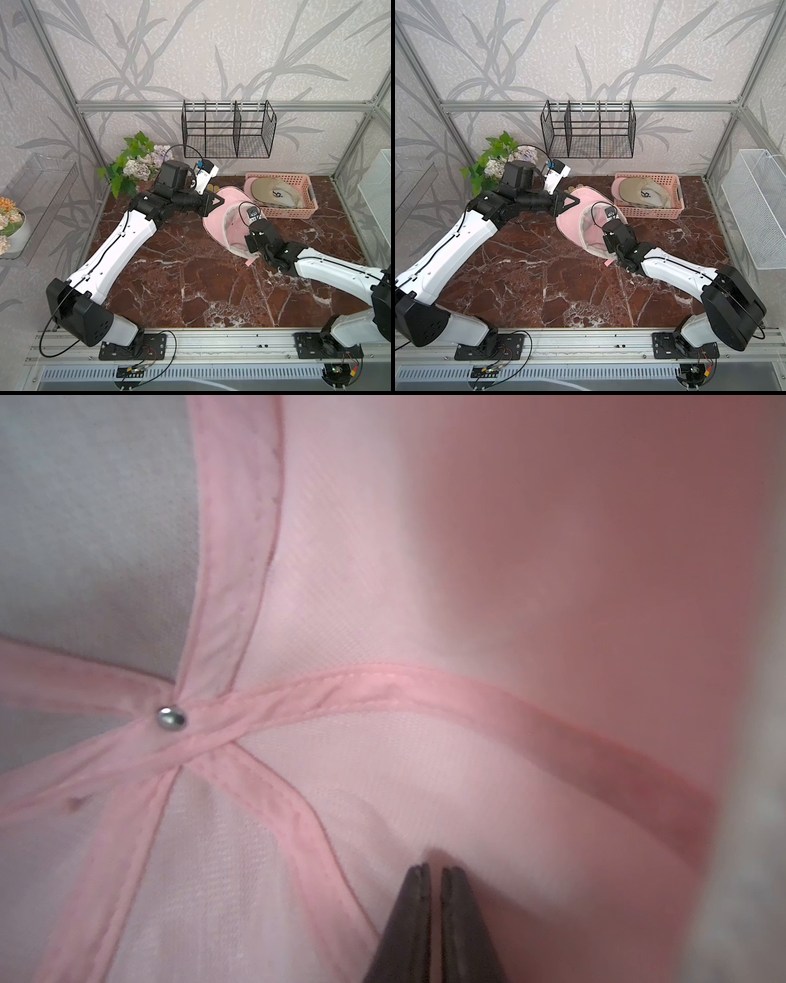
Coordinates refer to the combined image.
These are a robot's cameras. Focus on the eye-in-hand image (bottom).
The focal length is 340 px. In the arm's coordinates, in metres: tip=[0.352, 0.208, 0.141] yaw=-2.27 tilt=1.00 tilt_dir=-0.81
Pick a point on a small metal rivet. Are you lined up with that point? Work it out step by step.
Small metal rivet: at (169, 717)
Spot straight below the gripper: (435, 880)
Gap right in the picture ≈ -0.080 m
Gap up in the picture ≈ 0.037 m
Picture right, in the arm's axes = (cos(yaw), sin(yaw)) = (cos(-2.27), sin(-2.27)) = (-0.644, -0.765)
Picture up, in the arm's axes = (-sin(yaw), cos(yaw)) = (0.765, -0.644)
Move = gap right × picture right + gap up × picture up = -0.080 × (-0.644, -0.765) + 0.037 × (0.765, -0.644) = (0.080, 0.037) m
Goal = tip + move = (0.352, 0.208) + (0.080, 0.037) = (0.432, 0.245) m
Distance to move = √(0.080² + 0.037²) = 0.088 m
Lined up (within 0.02 m)? 0.088 ≥ 0.02, so no
